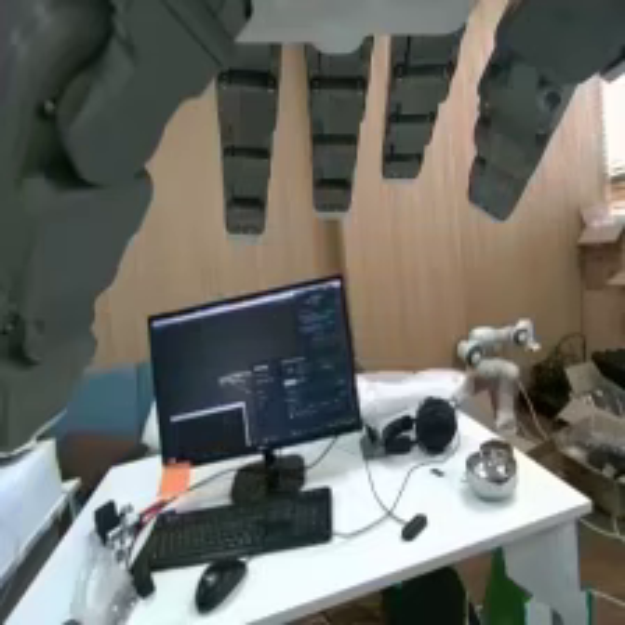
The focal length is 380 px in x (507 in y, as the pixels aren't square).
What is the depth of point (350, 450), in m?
1.123
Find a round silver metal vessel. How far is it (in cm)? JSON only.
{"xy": [492, 472], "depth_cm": 83.6}
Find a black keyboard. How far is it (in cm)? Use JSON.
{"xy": [241, 528], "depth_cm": 85.9}
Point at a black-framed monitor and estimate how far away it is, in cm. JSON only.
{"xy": [255, 369], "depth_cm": 102.1}
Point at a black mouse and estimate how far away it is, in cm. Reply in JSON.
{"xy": [219, 584], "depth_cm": 69.5}
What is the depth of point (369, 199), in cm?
263.4
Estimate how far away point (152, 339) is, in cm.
101.8
